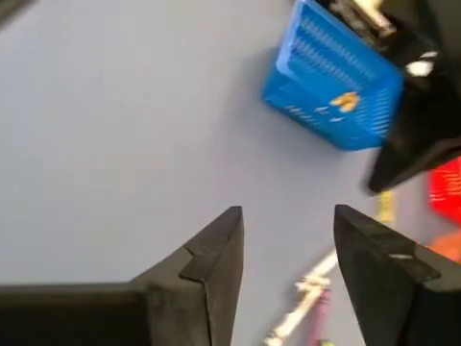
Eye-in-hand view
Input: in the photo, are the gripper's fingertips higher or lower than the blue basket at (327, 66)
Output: lower
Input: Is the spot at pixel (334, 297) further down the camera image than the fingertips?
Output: yes
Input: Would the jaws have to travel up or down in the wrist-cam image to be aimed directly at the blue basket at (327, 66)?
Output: up
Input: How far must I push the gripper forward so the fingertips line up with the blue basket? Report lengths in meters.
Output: about 0.304 metres
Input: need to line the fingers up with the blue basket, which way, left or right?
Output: right
